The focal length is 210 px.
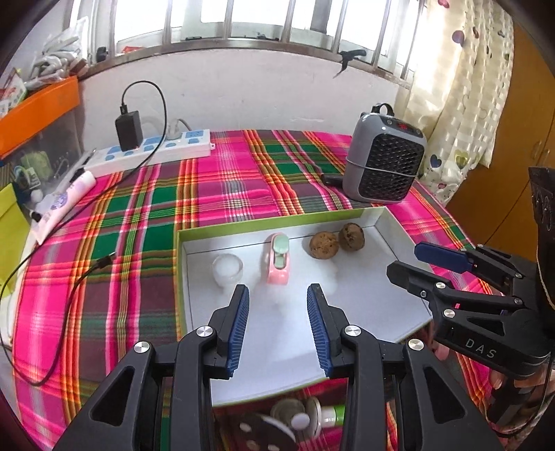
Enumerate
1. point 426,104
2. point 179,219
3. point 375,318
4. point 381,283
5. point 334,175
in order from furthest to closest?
point 426,104, point 334,175, point 179,219, point 381,283, point 375,318

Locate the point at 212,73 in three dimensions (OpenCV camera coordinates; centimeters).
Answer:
(-14.7, -36.8, 36.7)

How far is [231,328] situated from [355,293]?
0.153 meters

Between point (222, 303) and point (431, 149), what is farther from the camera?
point (431, 149)

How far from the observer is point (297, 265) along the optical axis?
211 mm

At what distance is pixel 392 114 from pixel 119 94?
0.564 metres

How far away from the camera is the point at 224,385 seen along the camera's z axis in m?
0.128

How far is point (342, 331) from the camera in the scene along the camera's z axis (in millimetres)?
78

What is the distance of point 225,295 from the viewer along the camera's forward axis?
18.0cm

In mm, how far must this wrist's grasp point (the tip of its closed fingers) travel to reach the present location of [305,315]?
63

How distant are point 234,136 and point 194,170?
0.494ft

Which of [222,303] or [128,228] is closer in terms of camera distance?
[222,303]

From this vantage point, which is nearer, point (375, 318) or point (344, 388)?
point (344, 388)

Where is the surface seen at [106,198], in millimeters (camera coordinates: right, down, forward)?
(-258, -56, 244)

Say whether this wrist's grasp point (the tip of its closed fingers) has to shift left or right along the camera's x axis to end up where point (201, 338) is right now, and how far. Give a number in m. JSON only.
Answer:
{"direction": "left", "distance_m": 0.029}

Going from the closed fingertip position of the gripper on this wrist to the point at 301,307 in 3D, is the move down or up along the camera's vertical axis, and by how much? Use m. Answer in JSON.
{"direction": "down", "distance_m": 0.029}

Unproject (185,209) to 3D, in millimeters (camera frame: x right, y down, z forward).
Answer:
(-114, -32, 245)

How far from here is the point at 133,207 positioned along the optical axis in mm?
238

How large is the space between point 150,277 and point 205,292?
0.198ft

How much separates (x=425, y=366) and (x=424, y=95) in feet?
2.445

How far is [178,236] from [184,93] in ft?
1.341

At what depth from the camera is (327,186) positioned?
0.320 metres

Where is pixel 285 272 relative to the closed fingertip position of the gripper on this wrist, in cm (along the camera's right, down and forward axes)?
(0.7, -0.3, 5.3)

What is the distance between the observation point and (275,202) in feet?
0.895

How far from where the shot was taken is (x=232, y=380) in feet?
0.433

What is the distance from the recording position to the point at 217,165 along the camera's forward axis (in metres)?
0.321

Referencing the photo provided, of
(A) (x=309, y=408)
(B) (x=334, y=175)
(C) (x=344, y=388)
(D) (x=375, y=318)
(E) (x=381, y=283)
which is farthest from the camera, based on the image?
(B) (x=334, y=175)
